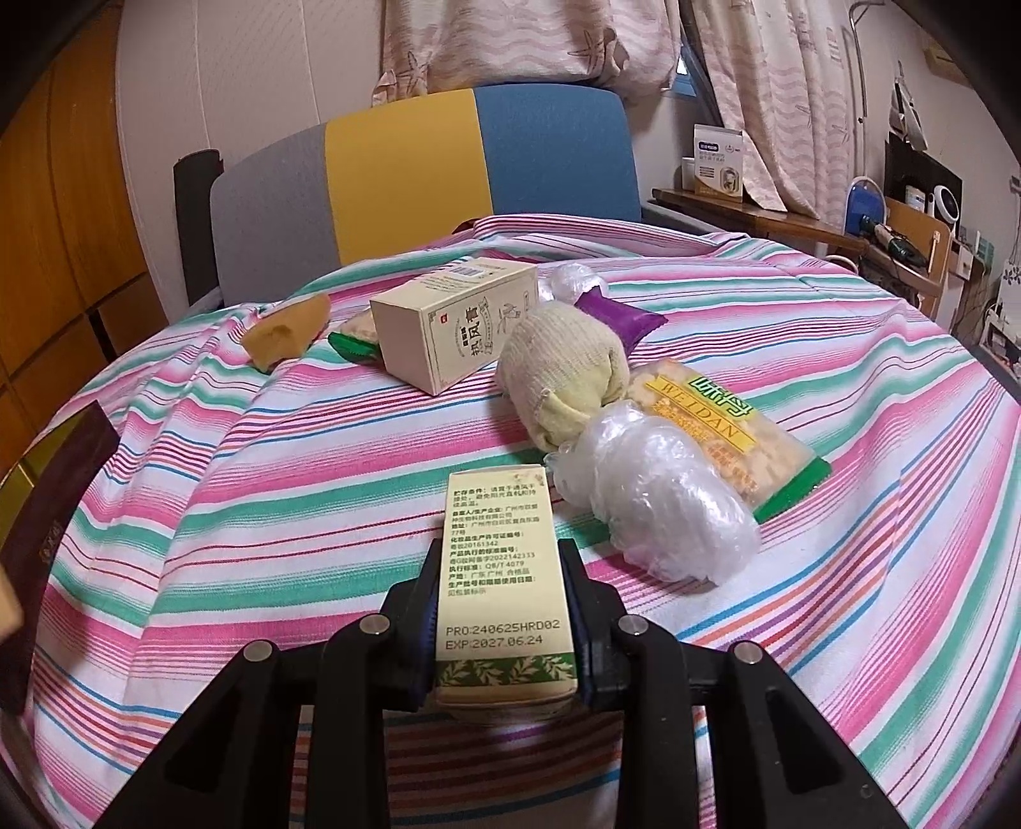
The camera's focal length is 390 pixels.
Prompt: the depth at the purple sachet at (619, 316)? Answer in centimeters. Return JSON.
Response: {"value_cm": 20.1}

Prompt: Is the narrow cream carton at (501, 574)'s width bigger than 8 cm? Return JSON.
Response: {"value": false}

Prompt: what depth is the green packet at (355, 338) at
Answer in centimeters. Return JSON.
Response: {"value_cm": 24.9}

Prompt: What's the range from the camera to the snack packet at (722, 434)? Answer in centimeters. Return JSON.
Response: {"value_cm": 13.9}

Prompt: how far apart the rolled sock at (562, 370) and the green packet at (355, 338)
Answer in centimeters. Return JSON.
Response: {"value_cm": 16.7}

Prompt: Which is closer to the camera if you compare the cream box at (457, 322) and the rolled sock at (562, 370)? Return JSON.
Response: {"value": "rolled sock"}

